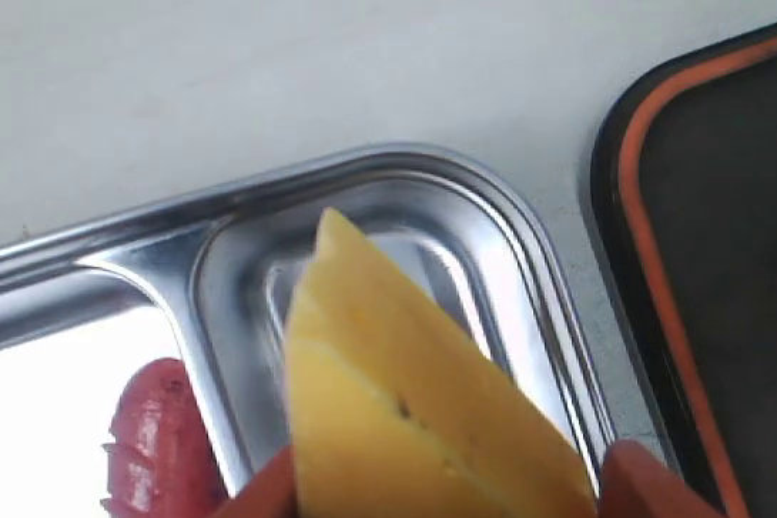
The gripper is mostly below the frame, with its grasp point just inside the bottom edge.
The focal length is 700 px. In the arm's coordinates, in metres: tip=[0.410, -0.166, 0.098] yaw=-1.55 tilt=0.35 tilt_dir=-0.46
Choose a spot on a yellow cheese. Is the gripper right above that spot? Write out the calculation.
Yellow cheese: pixel (448, 505)
Spot straight below the gripper: (463, 497)
Gap right in the picture ≈ -0.006 m
Gap up in the picture ≈ 0.006 m
Picture right, in the arm's axes = (cos(yaw), sin(yaw)) = (cos(-1.55), sin(-1.55)) = (0.021, -1.000)
Picture up, in the arm's axes = (-sin(yaw), cos(yaw)) = (1.000, 0.021)
Move = gap right × picture right + gap up × picture up = -0.006 × (0.021, -1.000) + 0.006 × (1.000, 0.021) = (0.006, 0.006) m
Target = tip + move = (0.410, -0.166) + (0.006, 0.006) = (0.416, -0.160) m
Distance to move = √(0.006² + 0.006²) = 0.008 m
Lined up (within 0.02 m)? 0.008 < 0.02, so yes
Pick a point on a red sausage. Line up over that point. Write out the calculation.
Red sausage: pixel (166, 485)
Spot straight below the gripper: (463, 497)
Gap right in the picture ≈ -0.065 m
Gap up in the picture ≈ -0.019 m
Picture right, in the arm's axes = (cos(yaw), sin(yaw)) = (cos(-1.55), sin(-1.55)) = (0.021, -1.000)
Picture up, in the arm's axes = (-sin(yaw), cos(yaw)) = (1.000, 0.021)
Move = gap right × picture right + gap up × picture up = -0.065 × (0.021, -1.000) + (-0.019) × (1.000, 0.021) = (-0.020, 0.065) m
Target = tip + move = (0.410, -0.166) + (-0.020, 0.065) = (0.390, -0.101) m
Distance to move = √((-0.020)² + 0.065²) = 0.068 m
Lined up already (within 0.02 m)? 0.068 ≥ 0.02, so no
